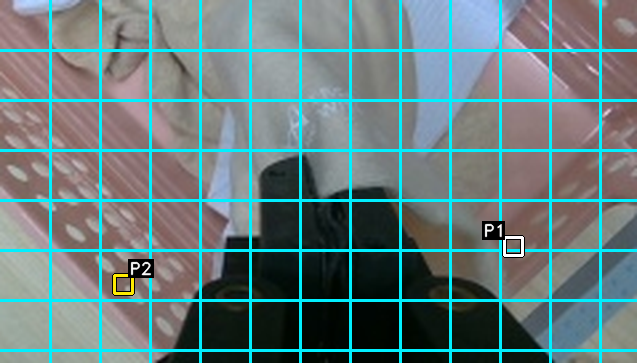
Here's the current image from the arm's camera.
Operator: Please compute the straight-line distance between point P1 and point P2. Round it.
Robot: Approx. 15 centimeters.
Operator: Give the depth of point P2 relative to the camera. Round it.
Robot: Approx. 20 centimeters.
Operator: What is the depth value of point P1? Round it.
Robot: Approx. 24 centimeters.
